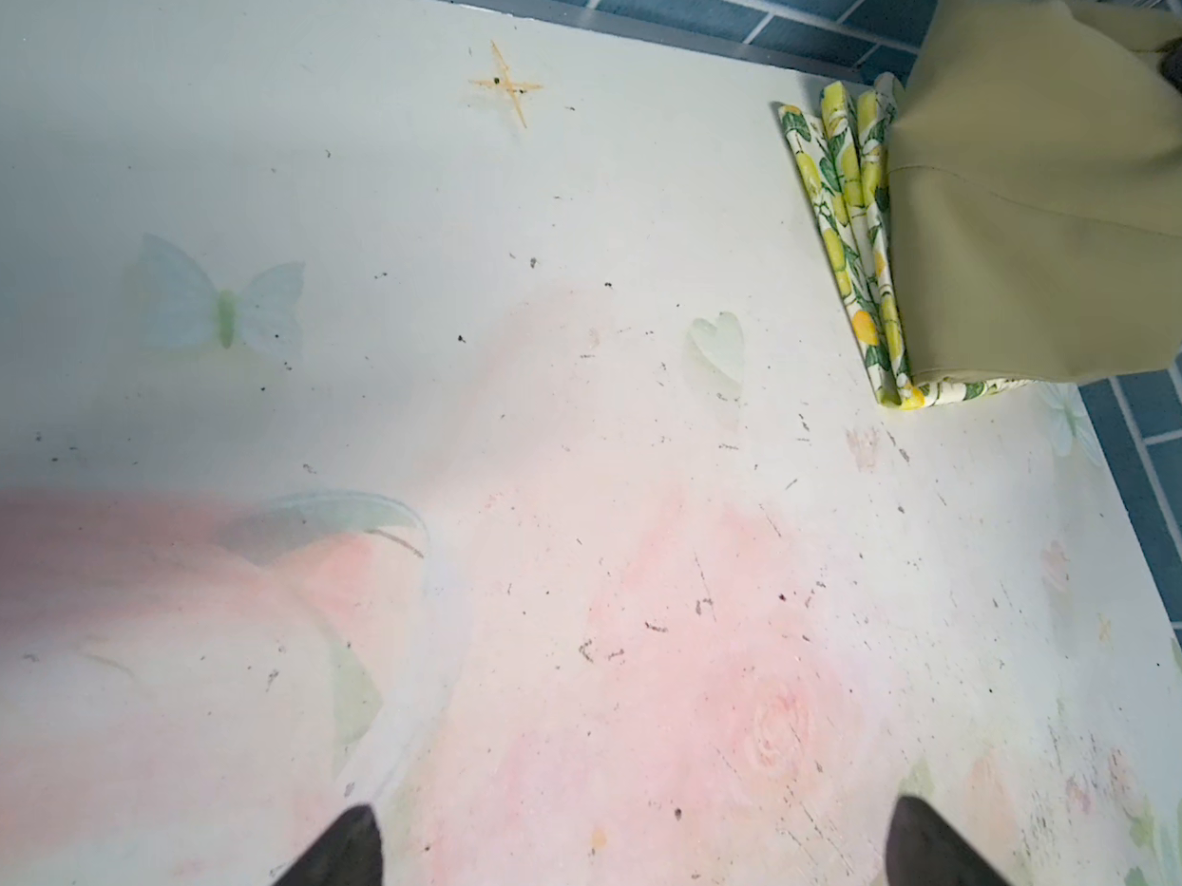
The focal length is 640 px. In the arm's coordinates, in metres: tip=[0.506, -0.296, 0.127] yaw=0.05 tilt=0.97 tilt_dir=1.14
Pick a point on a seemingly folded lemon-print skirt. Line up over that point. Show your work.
Seemingly folded lemon-print skirt: pixel (848, 213)
Going straight down, the gripper lands at: (400, 766)
Offset right in the image ≈ 0.221 m
Offset up in the image ≈ 0.268 m
Image right, in the arm's axes = (cos(yaw), sin(yaw)) = (cos(0.05), sin(0.05)) = (0.999, 0.050)
Image up, in the arm's axes = (-sin(yaw), cos(yaw)) = (-0.050, 0.999)
Move = offset right × image right + offset up × image up = 0.221 × (0.999, 0.050) + 0.268 × (-0.050, 0.999) = (0.207, 0.279) m
Target = tip + move = (0.506, -0.296) + (0.207, 0.279) = (0.713, -0.017) m
Length of the move = √(0.207² + 0.279²) = 0.347 m
Lined up before moving (within 0.02 m)? 0.347 ≥ 0.02, so no
